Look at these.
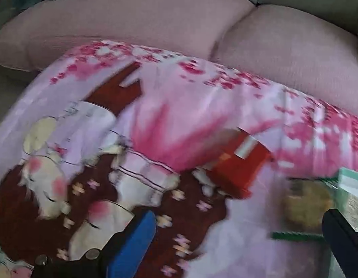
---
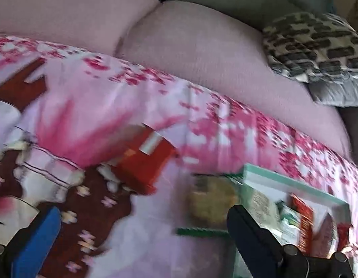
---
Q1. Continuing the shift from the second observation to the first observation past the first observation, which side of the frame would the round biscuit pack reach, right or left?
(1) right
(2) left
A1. (1) right

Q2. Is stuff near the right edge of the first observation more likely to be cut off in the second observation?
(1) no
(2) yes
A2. (1) no

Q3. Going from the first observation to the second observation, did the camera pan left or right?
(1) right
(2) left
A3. (1) right

